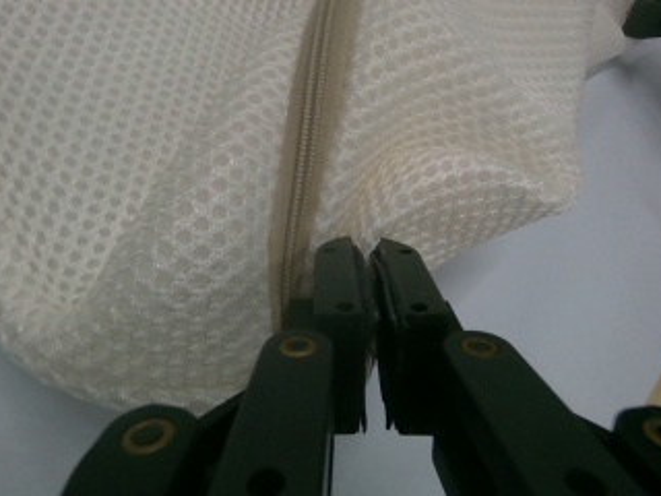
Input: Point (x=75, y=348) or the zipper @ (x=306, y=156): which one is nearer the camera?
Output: Point (x=75, y=348)
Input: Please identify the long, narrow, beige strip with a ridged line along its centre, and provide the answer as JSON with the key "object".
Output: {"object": "zipper"}
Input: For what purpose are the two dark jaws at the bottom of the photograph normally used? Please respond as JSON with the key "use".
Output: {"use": "grasping and holding objects"}
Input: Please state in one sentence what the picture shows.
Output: The picture shows a dark robotic gripper positioned at a white mesh fabric item with a beige zipper, which rests on a pale surface.
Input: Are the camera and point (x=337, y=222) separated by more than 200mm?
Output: No
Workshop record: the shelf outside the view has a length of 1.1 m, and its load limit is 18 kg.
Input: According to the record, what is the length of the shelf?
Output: The length is 1.1 m.
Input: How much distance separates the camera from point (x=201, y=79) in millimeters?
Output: 120mm
